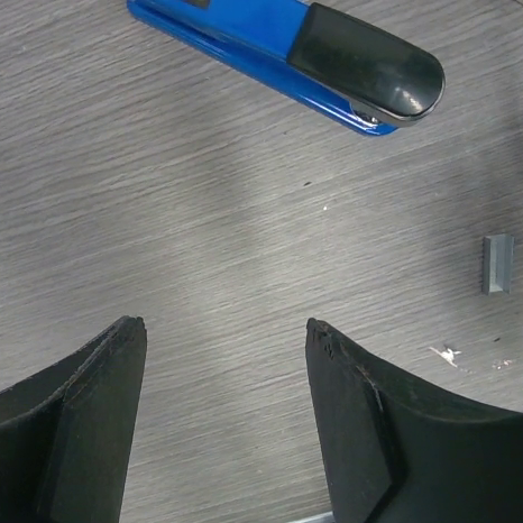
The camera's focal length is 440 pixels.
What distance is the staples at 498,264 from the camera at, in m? Around 0.255 metres.
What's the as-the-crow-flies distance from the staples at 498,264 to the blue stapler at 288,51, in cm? The distance is about 17.5 centimetres.
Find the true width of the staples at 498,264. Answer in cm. Probably around 1.8 centimetres.
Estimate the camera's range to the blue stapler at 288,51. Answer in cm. It's 17.8 centimetres away.
